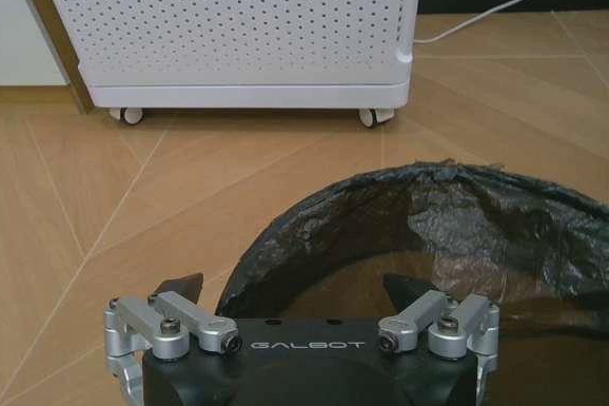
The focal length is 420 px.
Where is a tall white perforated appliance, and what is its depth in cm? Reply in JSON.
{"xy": [181, 17], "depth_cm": 61.3}
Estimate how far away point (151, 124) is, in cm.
79.4
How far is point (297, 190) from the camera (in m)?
0.628
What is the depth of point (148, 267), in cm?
54.8
